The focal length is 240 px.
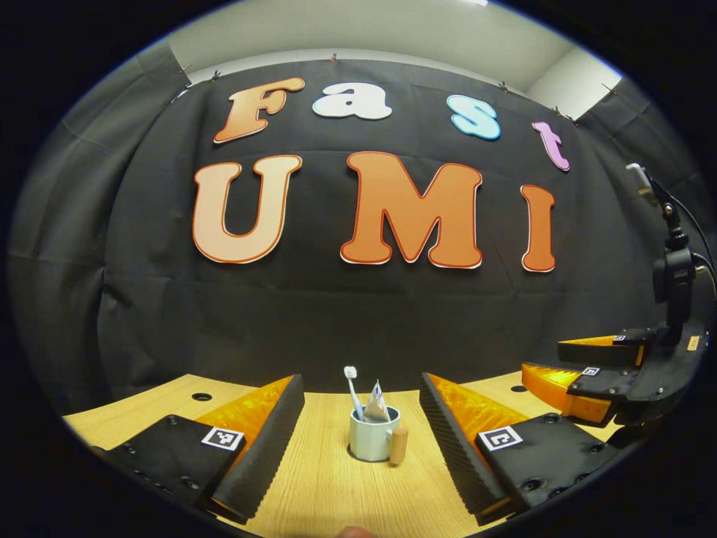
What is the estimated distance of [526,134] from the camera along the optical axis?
598 millimetres

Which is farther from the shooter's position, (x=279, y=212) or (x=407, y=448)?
(x=279, y=212)

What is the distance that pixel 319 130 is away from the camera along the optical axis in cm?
56.4

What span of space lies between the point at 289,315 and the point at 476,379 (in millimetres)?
621

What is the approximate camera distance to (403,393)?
0.609 metres

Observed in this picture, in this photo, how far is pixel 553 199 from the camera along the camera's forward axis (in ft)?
1.976

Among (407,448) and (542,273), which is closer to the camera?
(407,448)

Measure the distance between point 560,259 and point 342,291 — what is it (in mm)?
750

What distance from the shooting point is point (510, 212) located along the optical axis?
23.32 inches

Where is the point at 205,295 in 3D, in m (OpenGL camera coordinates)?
(-0.403, -0.076, -0.535)

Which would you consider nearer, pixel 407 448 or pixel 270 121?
pixel 407 448

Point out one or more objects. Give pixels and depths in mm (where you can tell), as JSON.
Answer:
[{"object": "pale cup", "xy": [370, 439], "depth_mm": 287}, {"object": "wooden handle", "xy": [399, 445], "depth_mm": 253}, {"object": "toothpaste tube", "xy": [376, 406]}, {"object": "wooden desktop", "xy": [331, 493]}]

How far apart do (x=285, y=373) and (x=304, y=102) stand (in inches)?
36.36

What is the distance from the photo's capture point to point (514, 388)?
0.552 meters

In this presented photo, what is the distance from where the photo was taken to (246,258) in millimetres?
533

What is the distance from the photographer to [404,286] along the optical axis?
0.574m

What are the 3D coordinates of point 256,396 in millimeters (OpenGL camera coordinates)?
(-56, -78, -104)

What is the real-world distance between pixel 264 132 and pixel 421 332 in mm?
788
